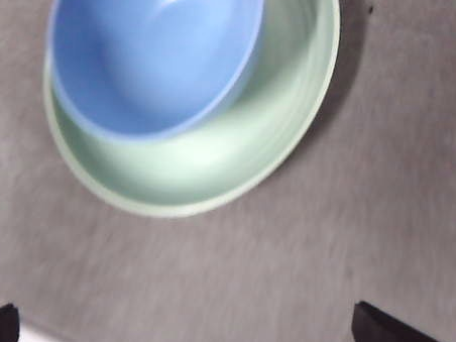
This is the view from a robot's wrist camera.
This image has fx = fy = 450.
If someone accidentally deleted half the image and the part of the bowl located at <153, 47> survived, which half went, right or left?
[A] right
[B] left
[A]
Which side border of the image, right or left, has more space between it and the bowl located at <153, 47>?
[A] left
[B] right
[B]
